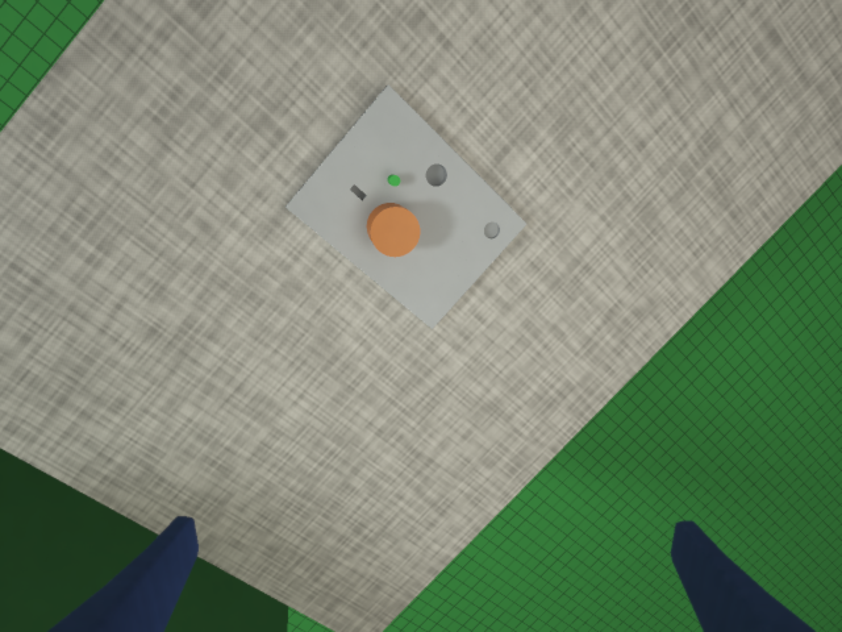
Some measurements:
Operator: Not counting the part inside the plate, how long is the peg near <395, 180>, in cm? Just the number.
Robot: 1.2
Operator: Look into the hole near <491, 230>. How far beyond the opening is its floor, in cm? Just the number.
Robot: 0.4
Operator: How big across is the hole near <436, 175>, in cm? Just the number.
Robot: 1.7
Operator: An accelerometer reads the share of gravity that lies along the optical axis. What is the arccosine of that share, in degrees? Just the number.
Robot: 21
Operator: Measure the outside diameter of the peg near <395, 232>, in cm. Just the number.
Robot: 3.8
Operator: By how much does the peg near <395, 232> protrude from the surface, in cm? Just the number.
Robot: 3.0
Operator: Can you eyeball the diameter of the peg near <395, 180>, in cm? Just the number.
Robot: 0.8
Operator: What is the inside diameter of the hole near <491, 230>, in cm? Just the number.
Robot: 1.4
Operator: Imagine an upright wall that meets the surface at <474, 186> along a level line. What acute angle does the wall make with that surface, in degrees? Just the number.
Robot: 90
